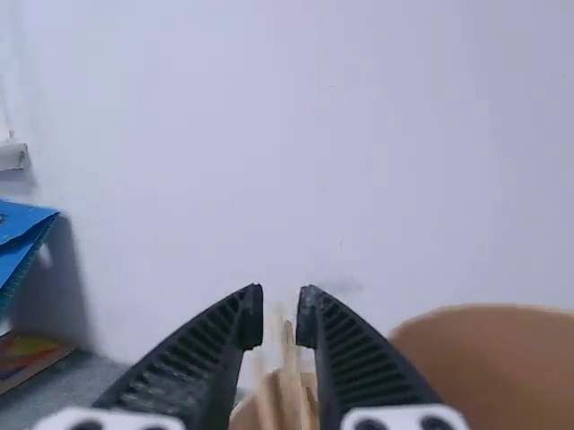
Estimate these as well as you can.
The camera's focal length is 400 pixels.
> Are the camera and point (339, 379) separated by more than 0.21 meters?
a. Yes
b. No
b. No
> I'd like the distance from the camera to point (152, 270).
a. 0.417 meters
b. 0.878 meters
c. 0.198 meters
a. 0.417 meters
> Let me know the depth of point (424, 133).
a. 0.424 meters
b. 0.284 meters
b. 0.284 meters
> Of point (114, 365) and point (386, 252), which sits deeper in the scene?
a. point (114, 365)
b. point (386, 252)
a. point (114, 365)
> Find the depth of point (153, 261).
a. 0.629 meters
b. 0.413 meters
b. 0.413 meters
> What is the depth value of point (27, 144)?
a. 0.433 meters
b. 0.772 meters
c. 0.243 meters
a. 0.433 meters
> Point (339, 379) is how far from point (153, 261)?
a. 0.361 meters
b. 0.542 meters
a. 0.361 meters
